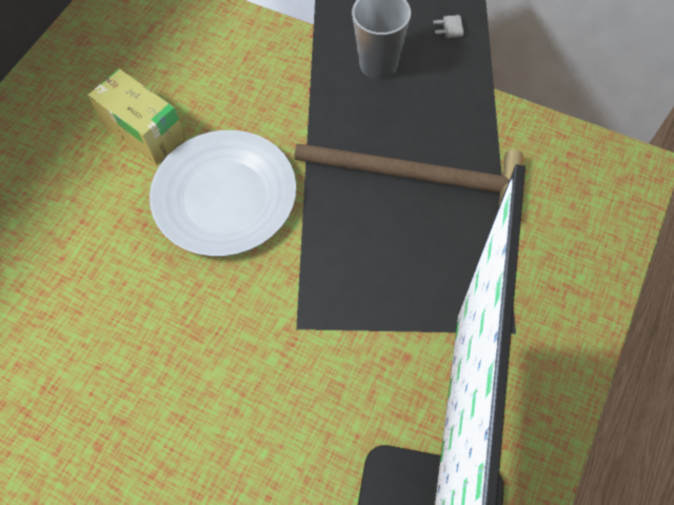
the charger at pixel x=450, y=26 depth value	114.4cm.
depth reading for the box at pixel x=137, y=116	99.8cm.
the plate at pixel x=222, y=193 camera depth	102.3cm.
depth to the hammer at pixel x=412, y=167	101.1cm.
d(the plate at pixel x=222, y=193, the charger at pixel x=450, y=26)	47.3cm.
